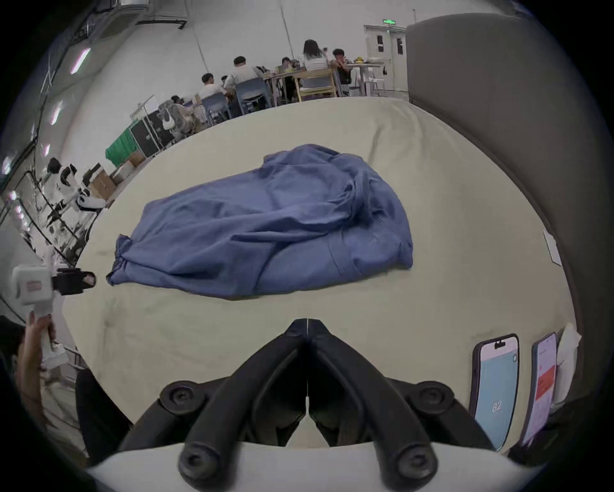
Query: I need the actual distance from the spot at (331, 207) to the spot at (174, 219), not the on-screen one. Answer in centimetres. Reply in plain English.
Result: They're about 35.0 cm apart.
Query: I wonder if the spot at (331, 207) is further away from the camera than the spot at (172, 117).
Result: No
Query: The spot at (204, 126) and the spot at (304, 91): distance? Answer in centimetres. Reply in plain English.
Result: Estimated: 267.1 cm.
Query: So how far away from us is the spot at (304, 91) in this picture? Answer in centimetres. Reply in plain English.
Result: Around 200.6 cm.
